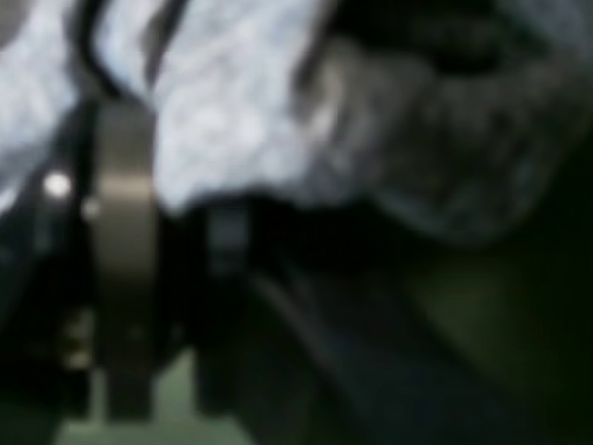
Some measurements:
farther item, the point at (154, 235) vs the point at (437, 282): The point at (437, 282)
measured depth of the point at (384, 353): 0.073m
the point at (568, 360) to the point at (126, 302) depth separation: 0.036m
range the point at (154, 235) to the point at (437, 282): 0.059m
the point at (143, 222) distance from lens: 0.090m
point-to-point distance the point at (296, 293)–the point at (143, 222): 0.022m
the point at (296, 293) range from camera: 0.080m
